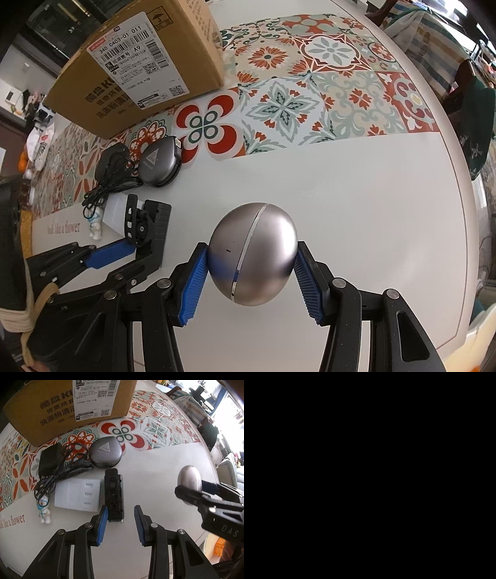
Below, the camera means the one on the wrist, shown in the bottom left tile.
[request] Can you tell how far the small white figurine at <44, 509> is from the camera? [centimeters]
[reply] approx. 11.3cm
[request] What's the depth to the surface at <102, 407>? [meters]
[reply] approx. 0.132m
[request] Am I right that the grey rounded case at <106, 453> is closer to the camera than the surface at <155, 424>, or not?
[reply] yes
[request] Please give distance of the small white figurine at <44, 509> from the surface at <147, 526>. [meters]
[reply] approx. 0.155m
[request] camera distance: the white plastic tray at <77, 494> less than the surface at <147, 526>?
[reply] no
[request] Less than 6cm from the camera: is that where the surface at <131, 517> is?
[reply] no
